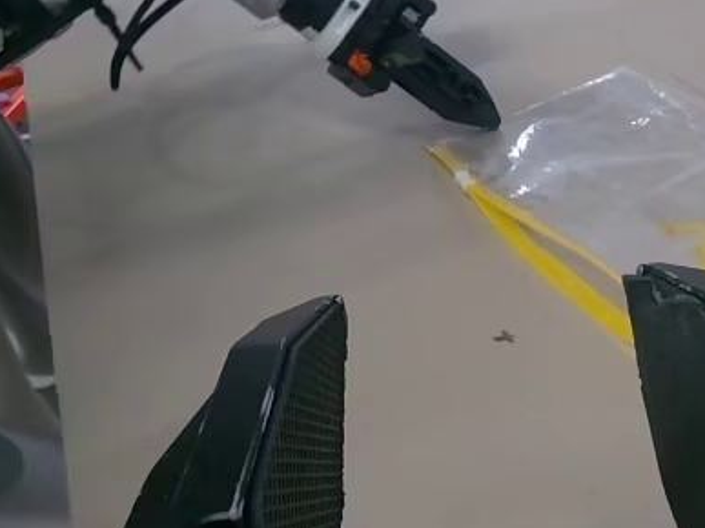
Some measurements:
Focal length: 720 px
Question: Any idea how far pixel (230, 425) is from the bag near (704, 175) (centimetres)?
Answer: about 34.0 centimetres

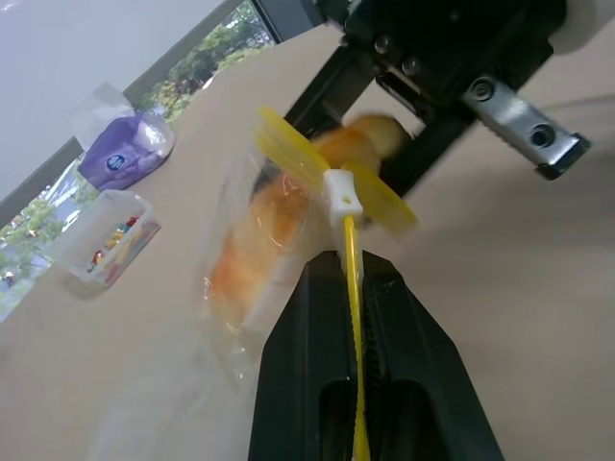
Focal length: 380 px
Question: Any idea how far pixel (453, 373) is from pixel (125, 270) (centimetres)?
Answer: about 36.7 centimetres

